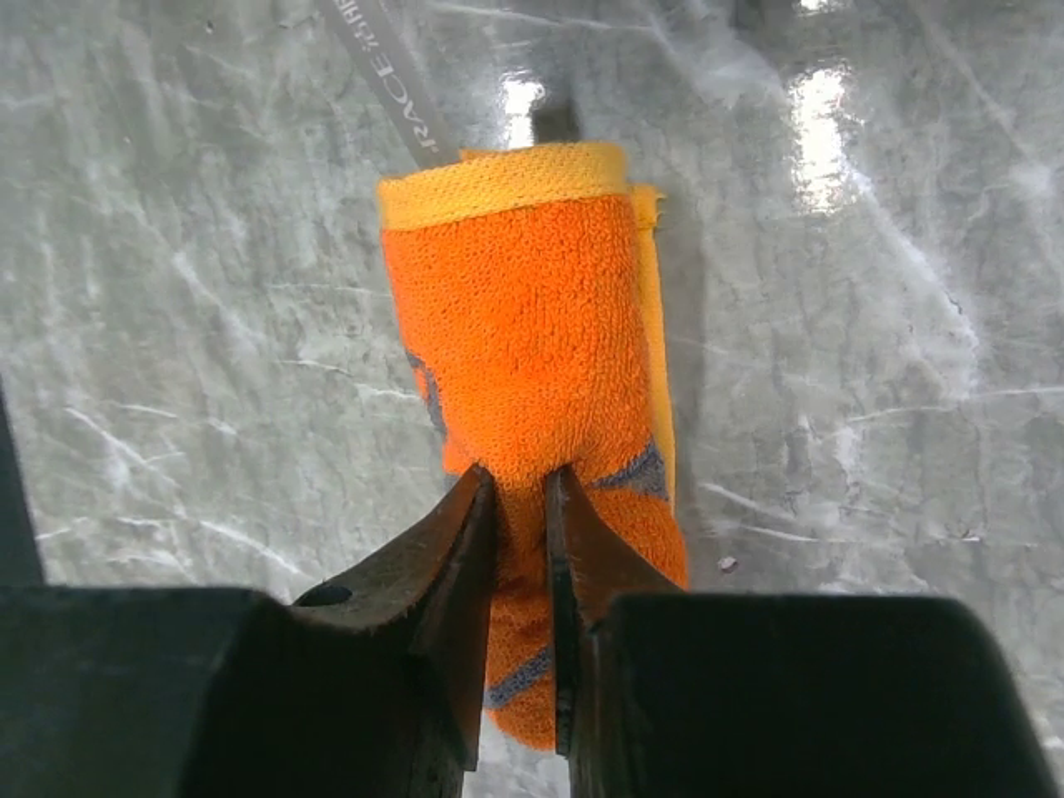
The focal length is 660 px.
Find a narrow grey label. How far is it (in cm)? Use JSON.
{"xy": [368, 34], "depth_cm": 17.3}
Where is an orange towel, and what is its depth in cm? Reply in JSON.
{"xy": [522, 261], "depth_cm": 12.1}
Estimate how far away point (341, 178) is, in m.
0.18
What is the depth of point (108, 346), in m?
0.22
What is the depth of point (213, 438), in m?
0.21
